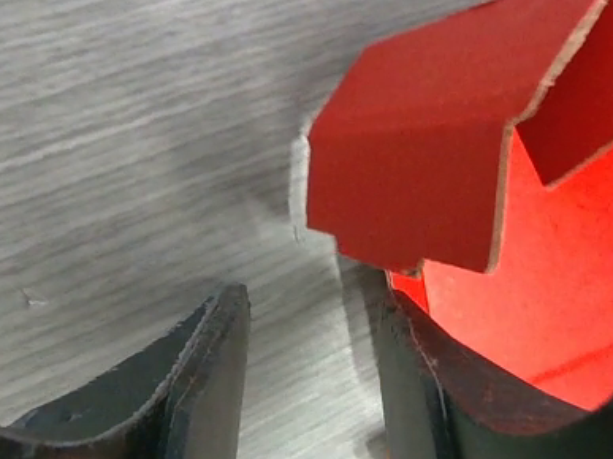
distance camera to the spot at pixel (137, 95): 5.5 inches
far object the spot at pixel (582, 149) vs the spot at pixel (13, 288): the spot at pixel (13, 288)
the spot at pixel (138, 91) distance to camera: 5.5 inches
